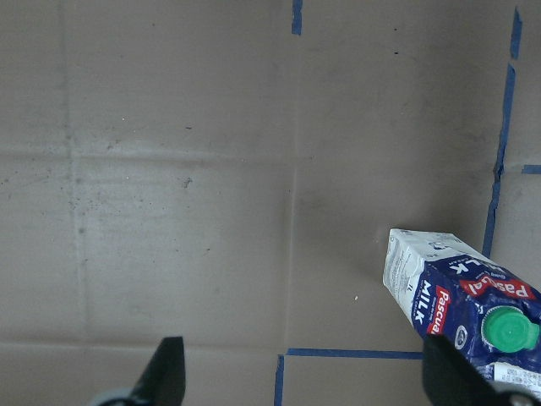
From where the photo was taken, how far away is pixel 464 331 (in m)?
0.290

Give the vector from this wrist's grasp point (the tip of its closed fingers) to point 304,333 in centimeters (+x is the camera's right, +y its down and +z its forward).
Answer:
(2.8, 10.3, 32.3)

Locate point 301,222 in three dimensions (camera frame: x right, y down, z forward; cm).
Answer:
(3.4, 2.2, 45.8)

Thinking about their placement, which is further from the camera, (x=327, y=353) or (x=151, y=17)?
(x=327, y=353)

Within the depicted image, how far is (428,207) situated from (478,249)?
3.18 inches

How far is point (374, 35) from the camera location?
41.9cm

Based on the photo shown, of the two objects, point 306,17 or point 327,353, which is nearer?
point 306,17

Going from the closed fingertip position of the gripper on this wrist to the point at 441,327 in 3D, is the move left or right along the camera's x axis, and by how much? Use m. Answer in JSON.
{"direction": "right", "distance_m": 0.127}

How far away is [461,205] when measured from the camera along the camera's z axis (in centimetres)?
45.4

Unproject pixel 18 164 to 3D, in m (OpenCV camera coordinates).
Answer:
(-0.289, -0.044, 0.445)

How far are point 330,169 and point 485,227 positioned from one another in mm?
196

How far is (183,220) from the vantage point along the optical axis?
45.7cm

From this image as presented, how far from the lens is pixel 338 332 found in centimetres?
48.3

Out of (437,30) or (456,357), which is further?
(437,30)

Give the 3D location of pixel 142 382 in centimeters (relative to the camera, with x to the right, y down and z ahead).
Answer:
(-3.7, 5.2, 11.3)

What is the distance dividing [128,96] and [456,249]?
1.228ft

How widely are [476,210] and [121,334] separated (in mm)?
450

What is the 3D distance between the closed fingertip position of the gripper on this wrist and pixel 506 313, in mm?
196

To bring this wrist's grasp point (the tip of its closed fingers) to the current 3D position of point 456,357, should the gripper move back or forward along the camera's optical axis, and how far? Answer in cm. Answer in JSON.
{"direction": "back", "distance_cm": 3.6}

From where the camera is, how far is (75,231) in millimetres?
460

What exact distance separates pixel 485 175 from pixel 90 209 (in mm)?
456

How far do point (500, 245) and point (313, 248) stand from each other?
0.728ft

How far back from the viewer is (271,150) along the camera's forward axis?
442mm

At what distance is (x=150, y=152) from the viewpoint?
17.42 inches

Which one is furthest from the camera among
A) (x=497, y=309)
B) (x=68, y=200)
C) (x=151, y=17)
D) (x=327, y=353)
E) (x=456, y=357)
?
(x=327, y=353)

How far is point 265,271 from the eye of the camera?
46.8 cm

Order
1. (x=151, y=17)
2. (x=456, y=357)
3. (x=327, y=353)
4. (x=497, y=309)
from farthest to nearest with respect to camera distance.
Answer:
(x=327, y=353) > (x=151, y=17) > (x=497, y=309) > (x=456, y=357)
